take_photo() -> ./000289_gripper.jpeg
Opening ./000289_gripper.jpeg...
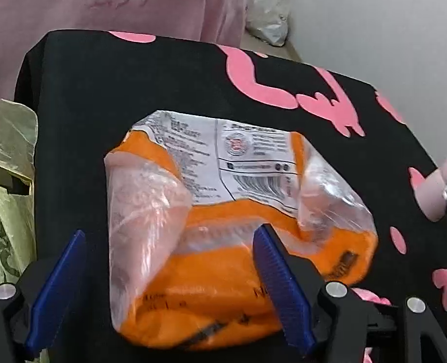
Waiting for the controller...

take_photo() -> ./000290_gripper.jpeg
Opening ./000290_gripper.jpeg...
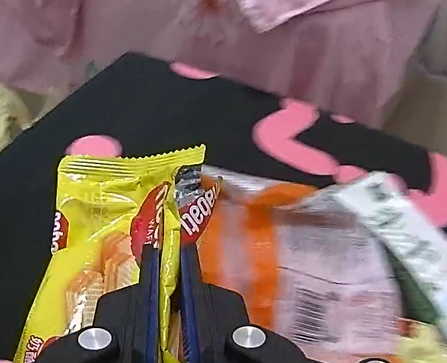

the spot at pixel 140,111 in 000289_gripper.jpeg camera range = 20.6cm
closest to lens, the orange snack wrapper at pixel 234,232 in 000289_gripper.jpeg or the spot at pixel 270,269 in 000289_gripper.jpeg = The spot at pixel 270,269 in 000289_gripper.jpeg
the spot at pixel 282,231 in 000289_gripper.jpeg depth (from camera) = 15.9cm
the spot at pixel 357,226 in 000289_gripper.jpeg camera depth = 15.0cm
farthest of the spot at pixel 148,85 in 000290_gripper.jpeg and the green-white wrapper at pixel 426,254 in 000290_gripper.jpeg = The spot at pixel 148,85 in 000290_gripper.jpeg
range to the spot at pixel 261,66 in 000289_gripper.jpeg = 32.9cm
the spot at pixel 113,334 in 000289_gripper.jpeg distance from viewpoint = 11.7cm
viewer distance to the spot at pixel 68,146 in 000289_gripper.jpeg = 16.4cm
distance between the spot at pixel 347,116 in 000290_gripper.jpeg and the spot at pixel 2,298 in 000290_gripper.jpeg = 45.1cm
